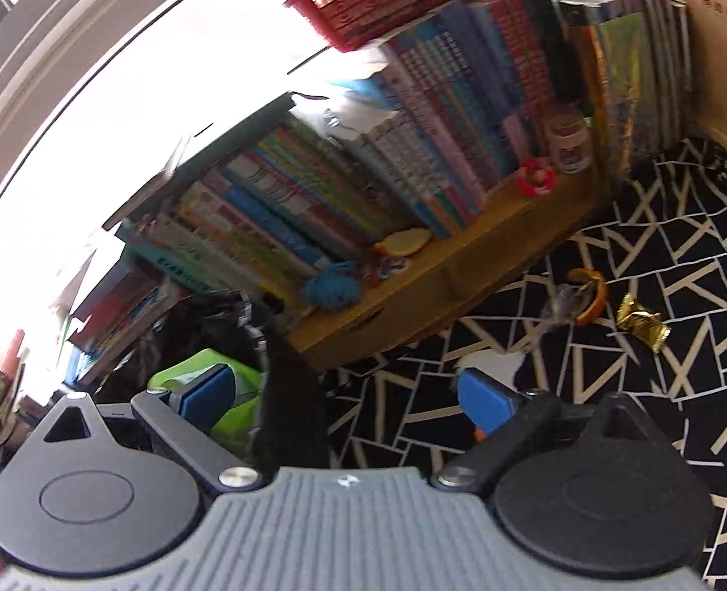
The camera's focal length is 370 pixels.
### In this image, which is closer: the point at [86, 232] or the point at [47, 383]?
The point at [47, 383].

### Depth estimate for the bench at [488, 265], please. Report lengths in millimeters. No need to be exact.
About 452 mm from the camera.

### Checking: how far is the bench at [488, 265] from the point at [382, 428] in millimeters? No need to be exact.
They're about 238 mm apart.

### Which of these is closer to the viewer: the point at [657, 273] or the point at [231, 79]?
Pretty sure it's the point at [657, 273].

